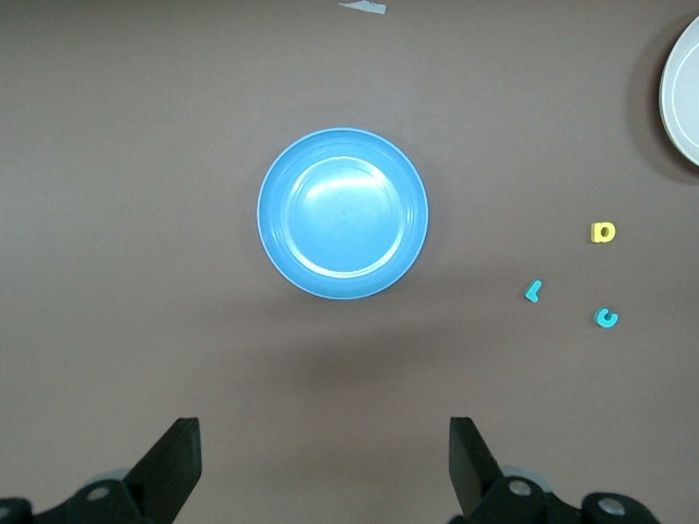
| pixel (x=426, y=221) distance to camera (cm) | 49.0 |
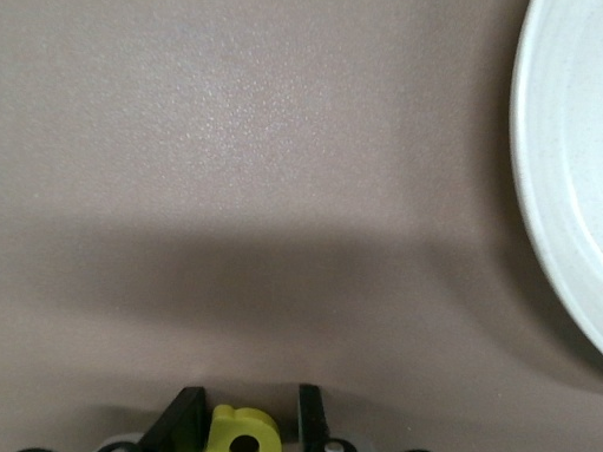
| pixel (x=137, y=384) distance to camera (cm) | 14.9 |
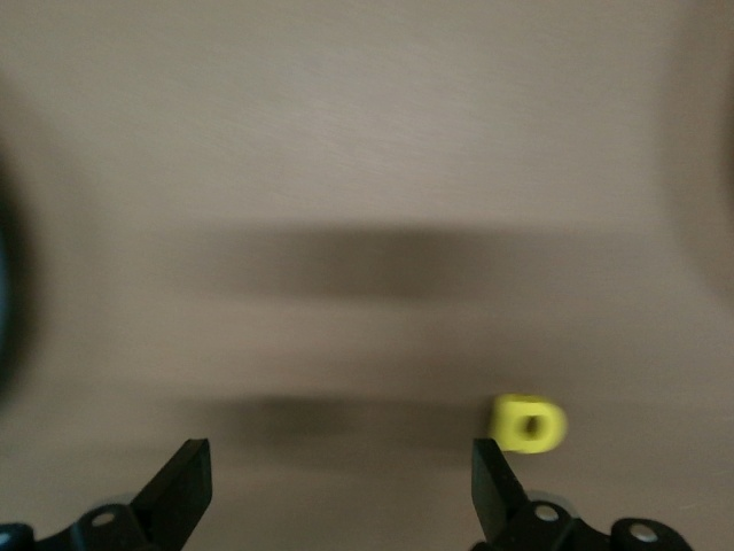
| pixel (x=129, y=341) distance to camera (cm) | 19.2 |
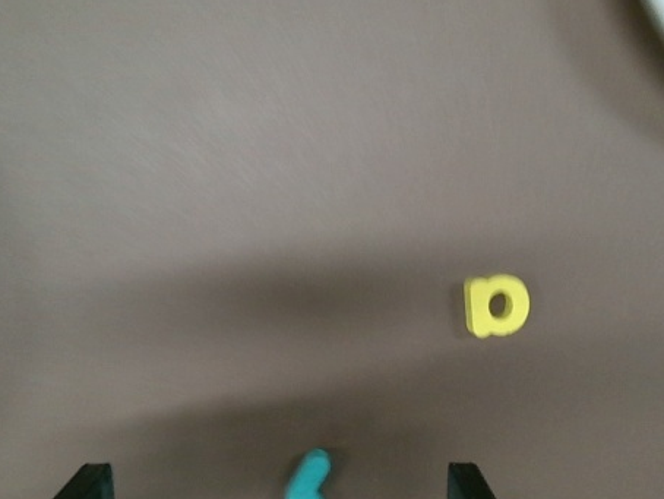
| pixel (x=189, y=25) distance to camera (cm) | 22.2 |
